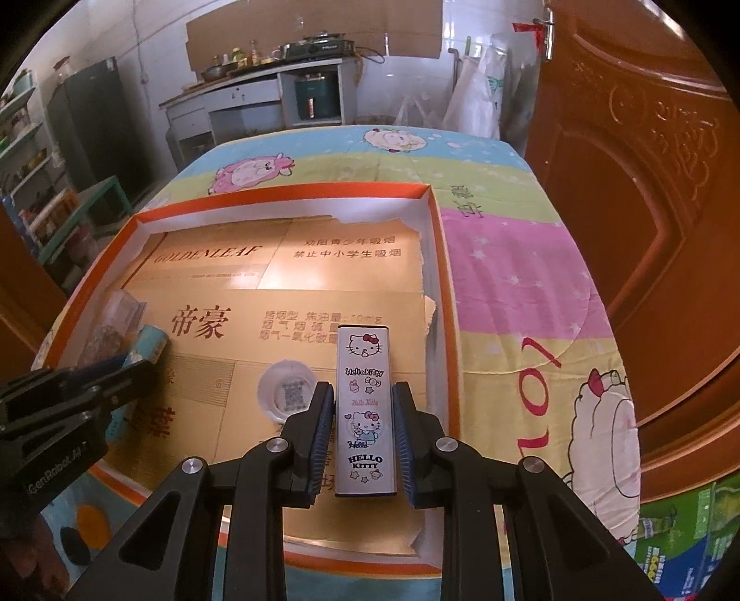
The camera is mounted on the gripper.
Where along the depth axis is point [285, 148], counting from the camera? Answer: 13.8 inches
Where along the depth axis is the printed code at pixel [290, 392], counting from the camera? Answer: 5.1 inches
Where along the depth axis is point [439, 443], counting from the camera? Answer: 2.9 inches
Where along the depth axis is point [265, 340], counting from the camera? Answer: 6.0 inches
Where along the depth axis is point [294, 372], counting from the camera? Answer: 5.3 inches
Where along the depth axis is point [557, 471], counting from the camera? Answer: 4.1 inches
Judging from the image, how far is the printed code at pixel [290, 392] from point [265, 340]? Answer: 1.5 inches
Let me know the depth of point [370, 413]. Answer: 4.6 inches
